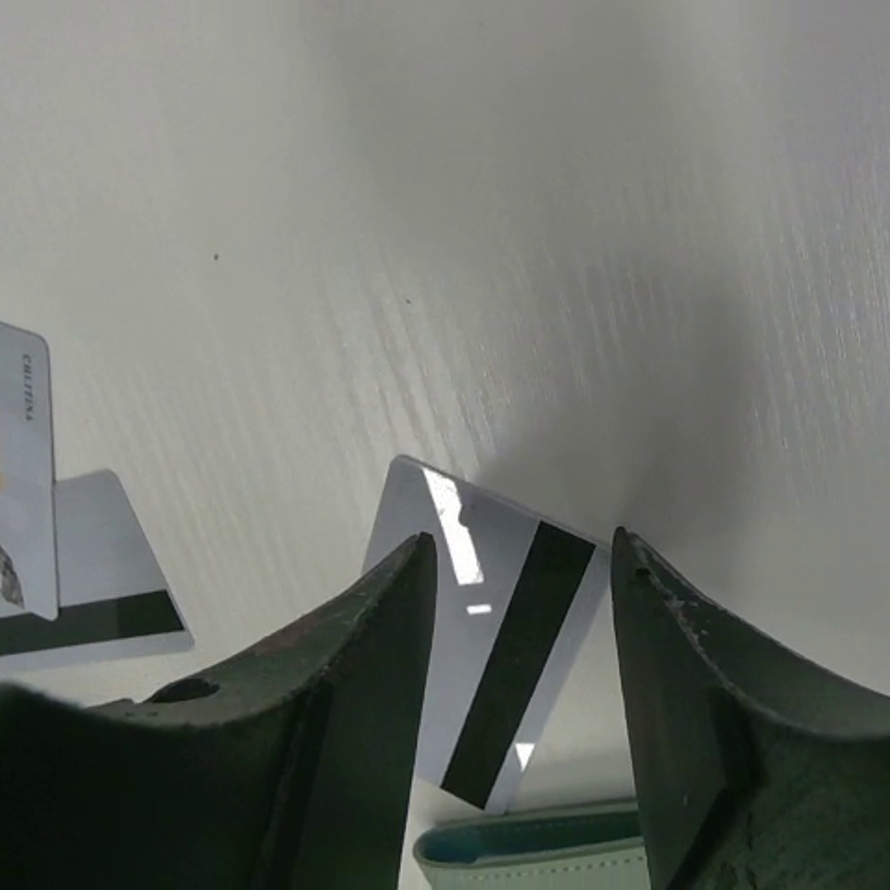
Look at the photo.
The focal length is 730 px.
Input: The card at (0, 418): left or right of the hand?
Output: Confirmed: left.
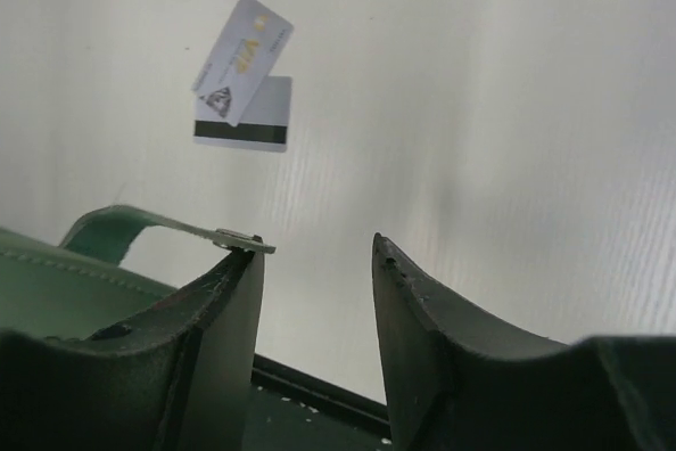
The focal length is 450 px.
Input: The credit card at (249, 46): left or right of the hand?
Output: Confirmed: left.
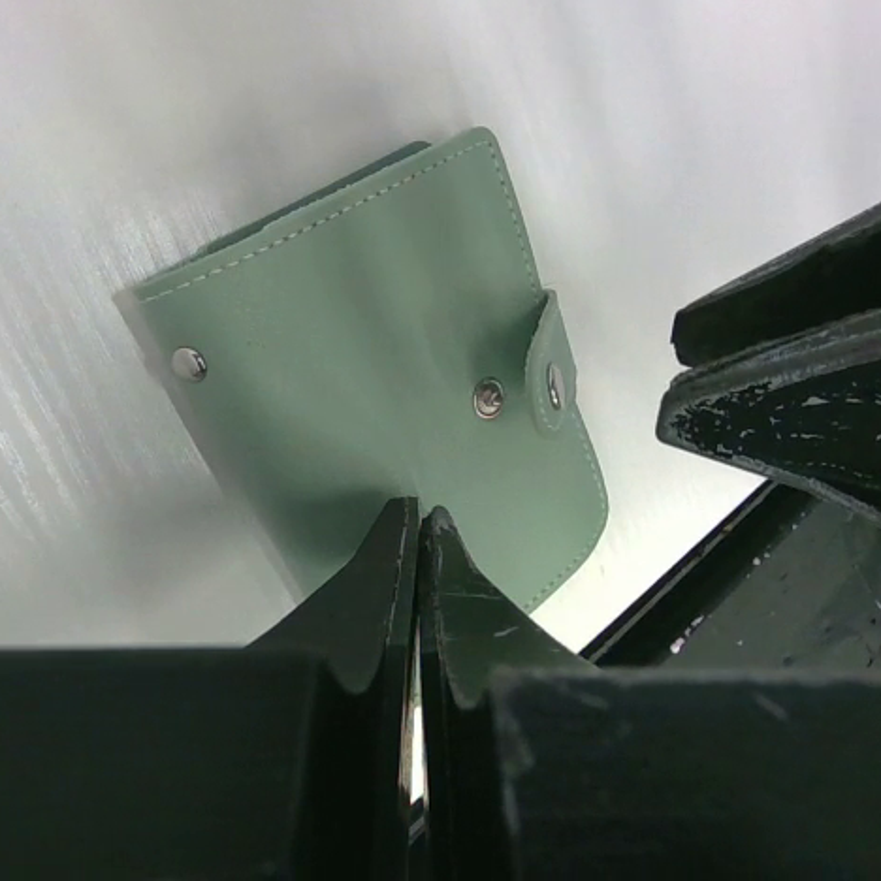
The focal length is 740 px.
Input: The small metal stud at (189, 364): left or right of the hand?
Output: Confirmed: left.
